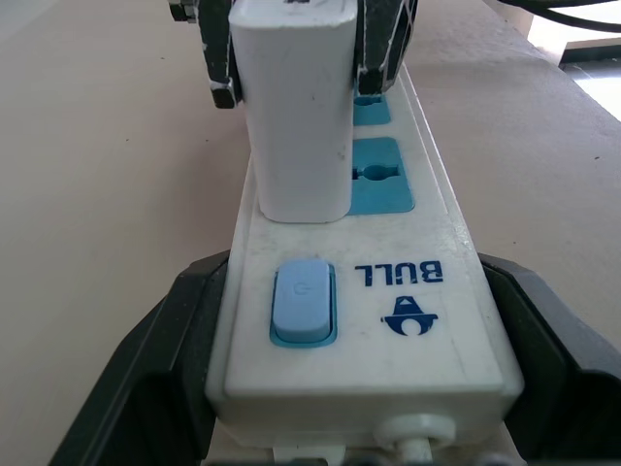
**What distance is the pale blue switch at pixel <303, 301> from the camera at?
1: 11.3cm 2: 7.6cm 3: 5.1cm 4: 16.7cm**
2

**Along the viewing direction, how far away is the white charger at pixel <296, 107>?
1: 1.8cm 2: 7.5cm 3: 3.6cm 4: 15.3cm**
2

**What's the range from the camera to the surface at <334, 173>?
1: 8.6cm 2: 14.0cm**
1

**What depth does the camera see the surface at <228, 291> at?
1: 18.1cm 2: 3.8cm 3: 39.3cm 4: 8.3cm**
4

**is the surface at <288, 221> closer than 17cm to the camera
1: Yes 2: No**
1

